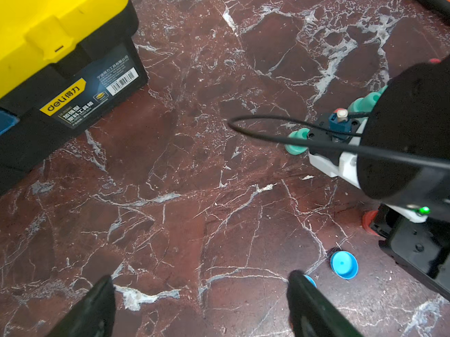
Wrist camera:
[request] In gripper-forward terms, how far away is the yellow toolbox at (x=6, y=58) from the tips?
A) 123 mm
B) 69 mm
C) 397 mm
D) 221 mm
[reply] A) 123 mm
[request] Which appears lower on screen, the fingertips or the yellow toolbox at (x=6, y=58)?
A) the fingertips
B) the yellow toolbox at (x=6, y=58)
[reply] A) the fingertips
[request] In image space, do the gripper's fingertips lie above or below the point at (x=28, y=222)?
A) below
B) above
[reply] A) below
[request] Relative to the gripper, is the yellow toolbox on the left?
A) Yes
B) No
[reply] A) Yes
